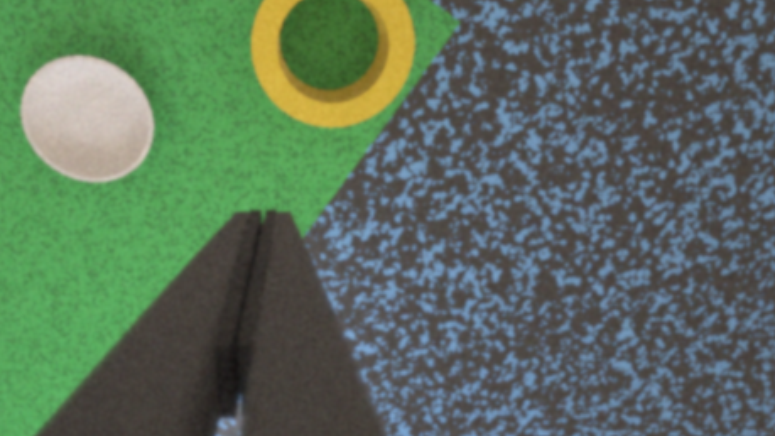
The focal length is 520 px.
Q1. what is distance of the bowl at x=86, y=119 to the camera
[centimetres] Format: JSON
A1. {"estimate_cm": 40.5}

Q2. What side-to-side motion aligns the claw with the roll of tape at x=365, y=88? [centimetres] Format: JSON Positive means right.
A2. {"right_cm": 4.6}

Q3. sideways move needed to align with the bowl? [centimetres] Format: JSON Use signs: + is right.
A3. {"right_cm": -16.8}

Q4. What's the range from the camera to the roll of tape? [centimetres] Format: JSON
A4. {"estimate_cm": 37.0}

